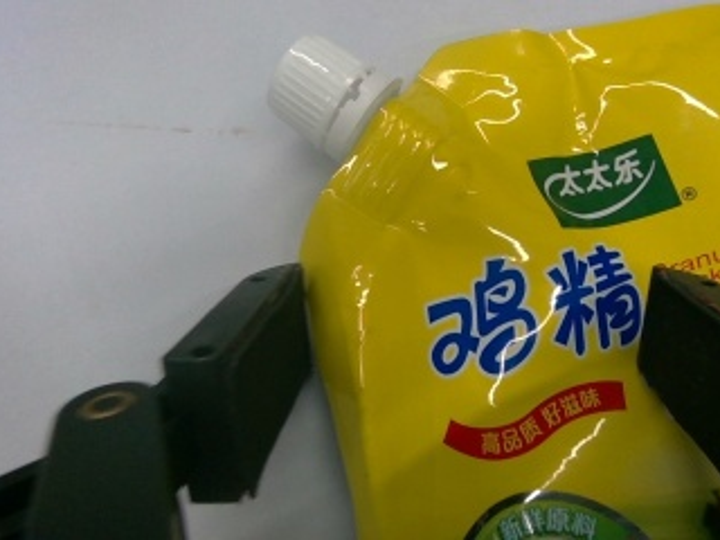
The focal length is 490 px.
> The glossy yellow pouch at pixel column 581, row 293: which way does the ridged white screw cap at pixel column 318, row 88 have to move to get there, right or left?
Right.
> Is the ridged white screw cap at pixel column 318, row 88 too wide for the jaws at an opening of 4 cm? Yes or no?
No.
